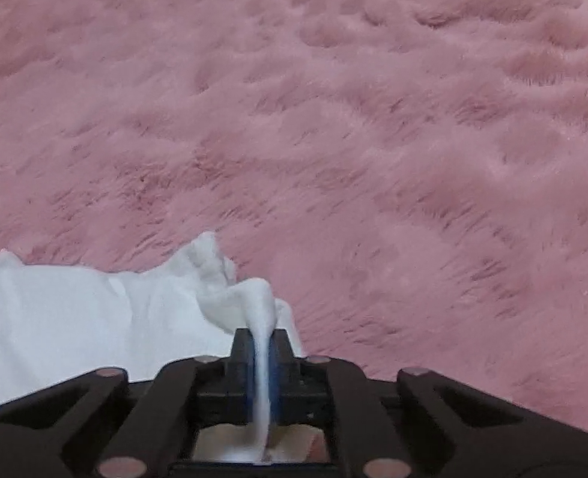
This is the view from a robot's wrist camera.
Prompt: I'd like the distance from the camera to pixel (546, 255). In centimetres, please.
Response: I'd estimate 19.2 cm.

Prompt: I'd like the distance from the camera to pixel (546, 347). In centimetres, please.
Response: I'd estimate 16.5 cm.

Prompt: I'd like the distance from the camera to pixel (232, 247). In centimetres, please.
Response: I'd estimate 24.7 cm.

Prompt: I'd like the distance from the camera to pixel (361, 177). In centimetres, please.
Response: I'd estimate 25.9 cm.

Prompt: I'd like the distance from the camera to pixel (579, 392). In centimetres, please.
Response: I'd estimate 14.8 cm.

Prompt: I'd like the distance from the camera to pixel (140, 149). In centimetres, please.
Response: I'd estimate 34.7 cm.

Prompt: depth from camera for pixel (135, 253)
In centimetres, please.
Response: Looks like 26.5 cm.

